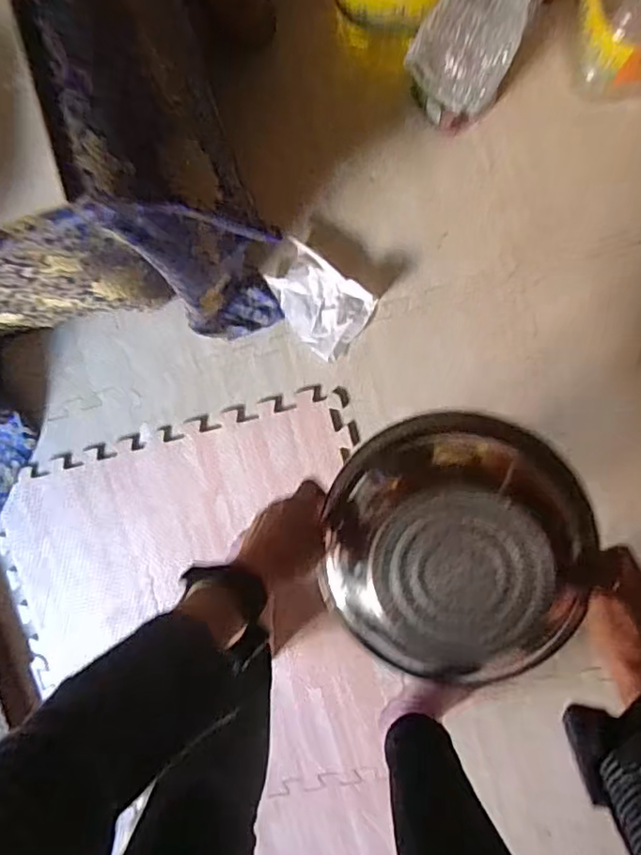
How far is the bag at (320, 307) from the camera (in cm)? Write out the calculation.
Edges: (267, 263), (358, 336)
Physical size ~ 16.3 cm
Size in the image = sqrt((358 - 267)**2 + (336 - 263)**2) = 117 px
Focal length ~ 610 px
Distance from the camera = focal length * physical size / size in the image = 610 * 16.3 / 117 = 85.0 cm
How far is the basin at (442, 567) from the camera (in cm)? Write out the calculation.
Edges: (326, 549), (599, 549)
Physical size ~ 23.3 cm
Size in the image = 599 - 326 = 273 px
Distance from the camera = focal length * physical size / size in the image = 610 * 23.3 / 273 = 52.1 cm
